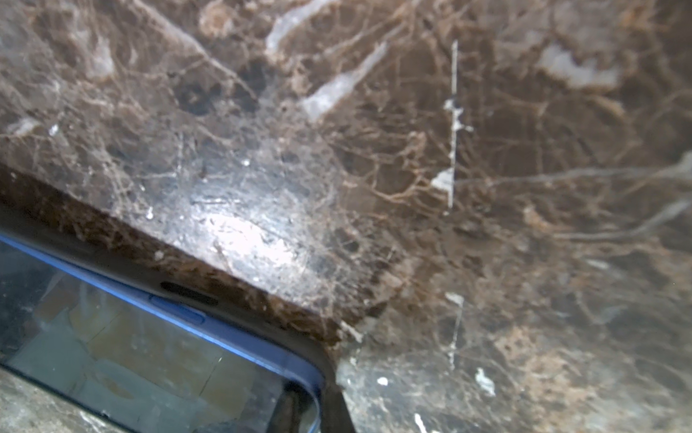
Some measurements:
Input: Find the distance between point x=533, y=202 and the camera. [centimetres]
Output: 8.2
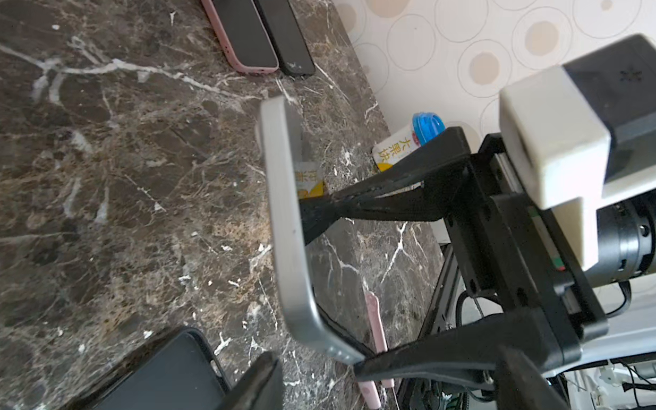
Input: Find the distance between point x=476, y=31 and the camera. [centimetres]
Output: 61.9
